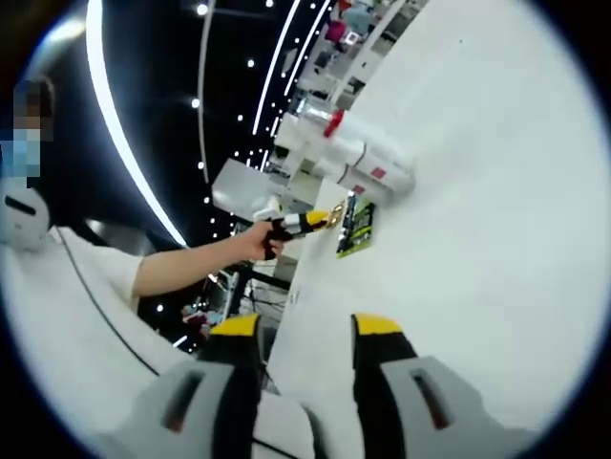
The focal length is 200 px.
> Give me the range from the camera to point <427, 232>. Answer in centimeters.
Its depth is about 18 cm.
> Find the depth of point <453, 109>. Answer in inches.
Maybe 7 in.
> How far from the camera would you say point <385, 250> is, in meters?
I'd estimate 0.24 m.
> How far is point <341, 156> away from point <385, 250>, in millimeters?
~128 mm
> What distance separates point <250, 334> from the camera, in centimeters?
It's 8 cm away.
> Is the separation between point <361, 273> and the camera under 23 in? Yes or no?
yes
